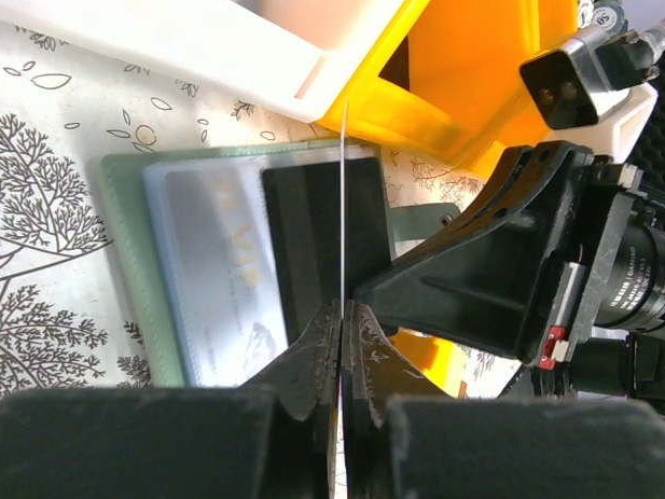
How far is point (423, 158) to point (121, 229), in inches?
6.6 in
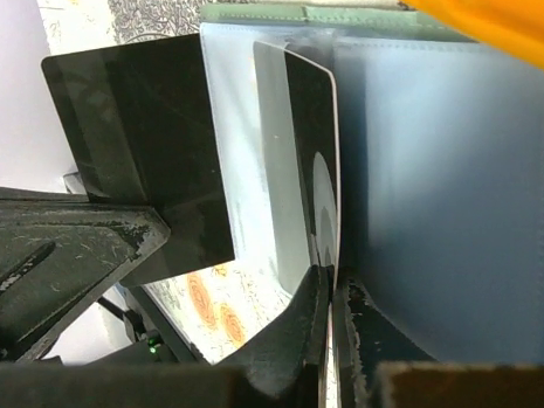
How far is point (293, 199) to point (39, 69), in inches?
18.8 in
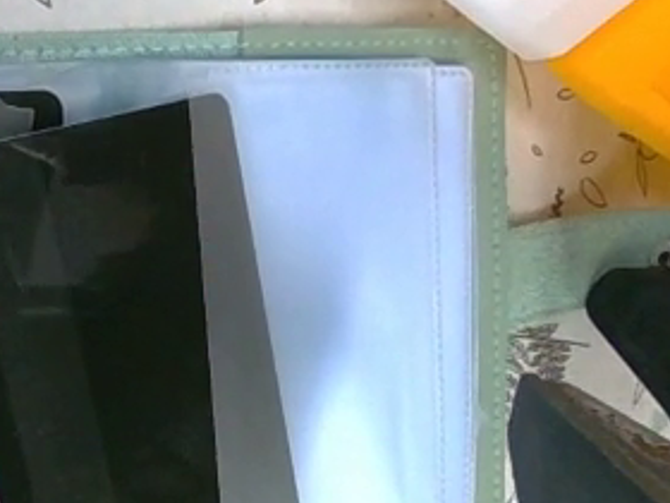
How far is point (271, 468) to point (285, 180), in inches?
2.0 in
